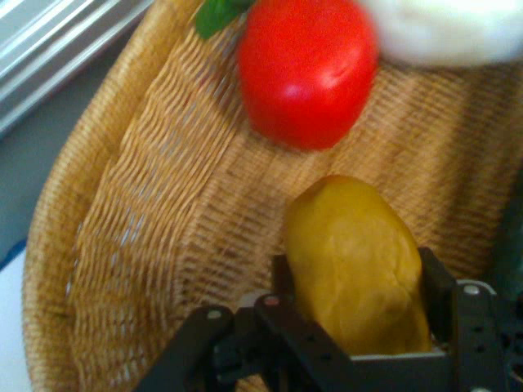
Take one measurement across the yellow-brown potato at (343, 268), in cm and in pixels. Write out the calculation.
Actual size ≈ 4.2 cm
Endpoints: (292, 275), (420, 258)
Apparent size = √((420 - 292)² + (275 - 258)²) = 129 px
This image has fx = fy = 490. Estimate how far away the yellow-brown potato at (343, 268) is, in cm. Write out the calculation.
Distance = focal length · actual size / apparent size = 490 · 4.2 / 129 = 16.0 cm
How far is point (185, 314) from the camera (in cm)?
25.4
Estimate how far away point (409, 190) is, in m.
0.266
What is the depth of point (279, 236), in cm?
26.4
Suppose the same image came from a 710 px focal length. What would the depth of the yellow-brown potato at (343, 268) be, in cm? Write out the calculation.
Distance = focal length · actual size / apparent size = 710 · 4.2 / 129 = 23.1 cm
